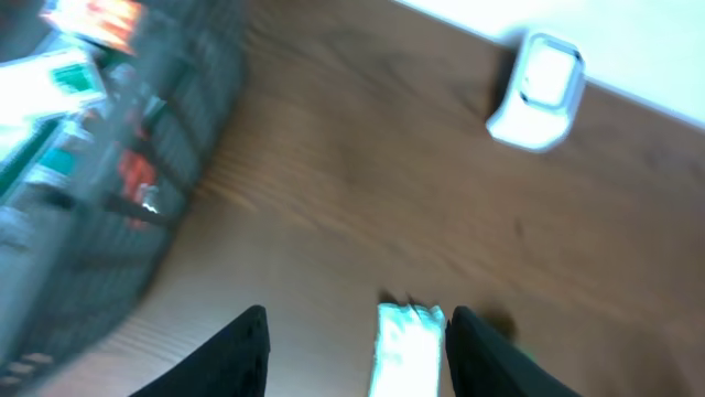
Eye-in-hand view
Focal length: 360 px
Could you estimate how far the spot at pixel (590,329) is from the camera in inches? around 18.9 inches
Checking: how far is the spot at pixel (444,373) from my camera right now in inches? around 17.0 inches
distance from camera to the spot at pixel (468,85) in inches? around 20.2 inches
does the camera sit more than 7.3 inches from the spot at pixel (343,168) yes
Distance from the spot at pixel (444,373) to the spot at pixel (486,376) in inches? around 16.4 inches
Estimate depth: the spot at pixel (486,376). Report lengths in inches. around 2.6 inches
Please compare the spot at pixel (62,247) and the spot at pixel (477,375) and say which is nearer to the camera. the spot at pixel (477,375)
